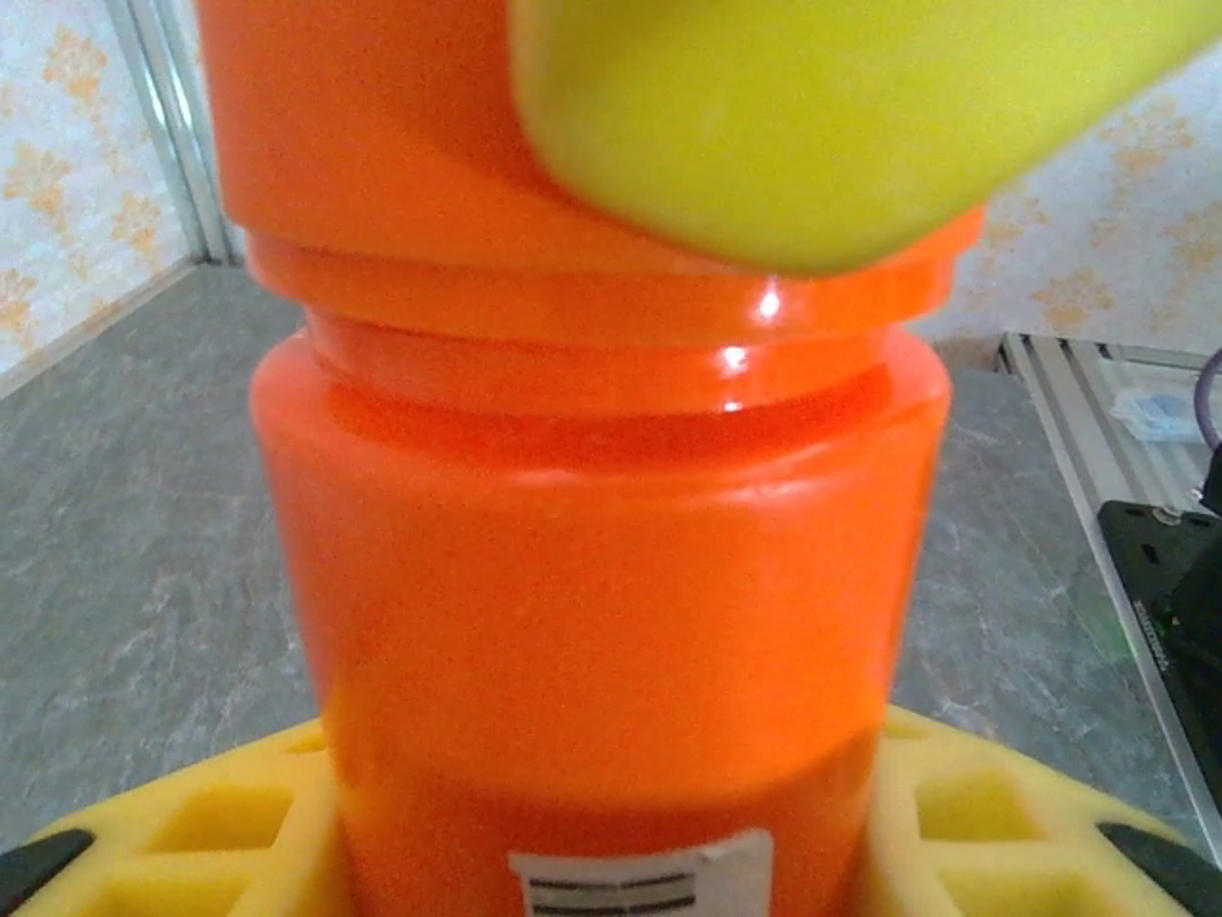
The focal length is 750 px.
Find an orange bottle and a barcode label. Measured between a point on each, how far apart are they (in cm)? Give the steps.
Orange bottle: at (600, 478), depth ≈ 4.4 cm
Barcode label: at (715, 879), depth ≈ 5.7 cm
Gap across the image ≈ 3.2 cm
Depth gap = 5.7 − 4.4 = 1.3 cm
Distance = √(gap across the image² + depth gap²) = √(3.2² + 1.3²) = 3.5 cm
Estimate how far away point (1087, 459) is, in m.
0.494
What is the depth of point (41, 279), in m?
0.569
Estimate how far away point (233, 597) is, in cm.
38.2
